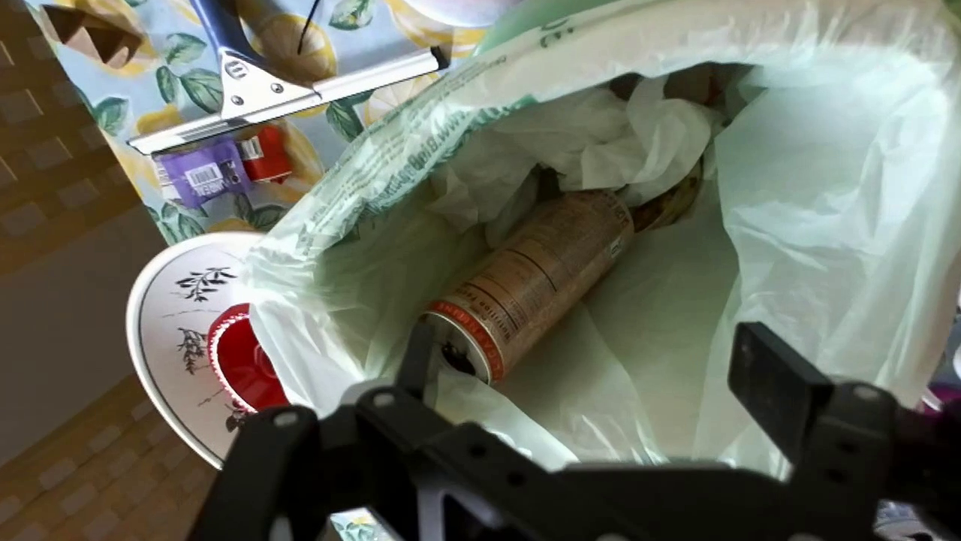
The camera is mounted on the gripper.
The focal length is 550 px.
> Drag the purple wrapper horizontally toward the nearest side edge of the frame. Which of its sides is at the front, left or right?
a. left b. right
a.
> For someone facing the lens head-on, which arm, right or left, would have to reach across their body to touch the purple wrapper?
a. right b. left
b.
